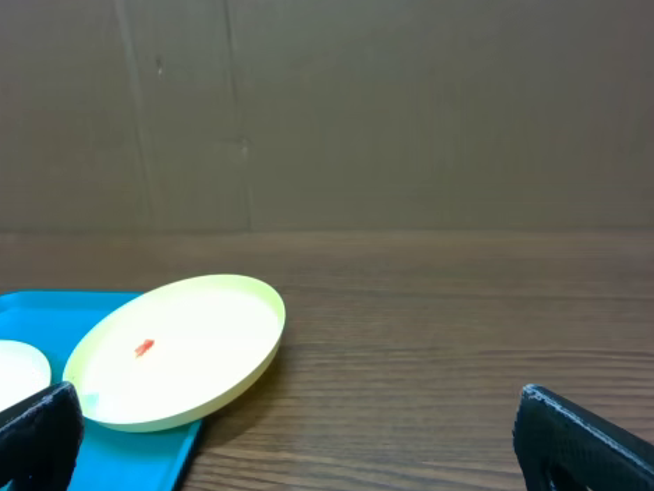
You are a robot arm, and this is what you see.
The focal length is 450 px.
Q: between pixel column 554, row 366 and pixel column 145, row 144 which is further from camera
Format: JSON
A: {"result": "pixel column 145, row 144"}
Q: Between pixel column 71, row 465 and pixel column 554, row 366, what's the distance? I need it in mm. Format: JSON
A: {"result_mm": 365}
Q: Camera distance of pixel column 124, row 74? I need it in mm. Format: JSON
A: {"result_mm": 575}
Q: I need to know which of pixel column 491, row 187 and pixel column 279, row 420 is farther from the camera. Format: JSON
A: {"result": "pixel column 491, row 187"}
